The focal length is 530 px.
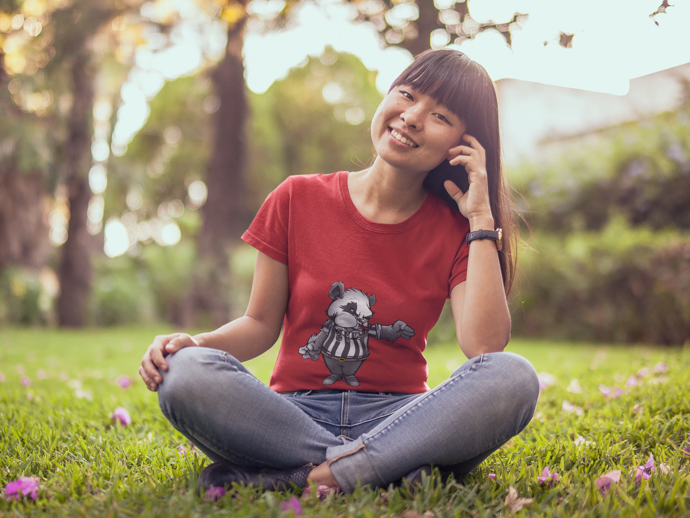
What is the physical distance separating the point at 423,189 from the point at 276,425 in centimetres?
107

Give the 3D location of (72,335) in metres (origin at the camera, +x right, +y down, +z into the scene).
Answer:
(-4.10, 1.15, 7.95)

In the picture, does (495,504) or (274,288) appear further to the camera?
(274,288)

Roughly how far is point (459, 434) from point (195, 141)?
24.7m

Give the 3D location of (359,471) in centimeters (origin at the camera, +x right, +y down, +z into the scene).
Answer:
(4, 60, 150)

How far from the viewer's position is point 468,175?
6.51ft

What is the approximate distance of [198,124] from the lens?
24.3m

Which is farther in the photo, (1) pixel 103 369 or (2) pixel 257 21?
(2) pixel 257 21

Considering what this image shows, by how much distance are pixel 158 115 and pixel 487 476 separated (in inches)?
996

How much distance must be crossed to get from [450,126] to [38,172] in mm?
10826

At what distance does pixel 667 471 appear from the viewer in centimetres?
171

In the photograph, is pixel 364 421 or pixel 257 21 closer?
pixel 364 421

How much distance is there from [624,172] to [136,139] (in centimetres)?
2208

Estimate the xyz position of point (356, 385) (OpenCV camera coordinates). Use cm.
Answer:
(4, 43, 180)

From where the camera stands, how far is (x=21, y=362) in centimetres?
505

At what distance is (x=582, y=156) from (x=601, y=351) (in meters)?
4.03

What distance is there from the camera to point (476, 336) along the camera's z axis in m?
1.76

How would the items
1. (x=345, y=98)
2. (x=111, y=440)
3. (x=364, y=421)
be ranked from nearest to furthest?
(x=364, y=421) < (x=111, y=440) < (x=345, y=98)

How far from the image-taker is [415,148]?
6.05ft

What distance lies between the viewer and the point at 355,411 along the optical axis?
1745 mm

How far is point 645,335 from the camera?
19.6 feet

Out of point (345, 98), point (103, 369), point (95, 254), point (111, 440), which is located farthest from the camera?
point (345, 98)

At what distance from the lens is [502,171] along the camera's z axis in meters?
2.05
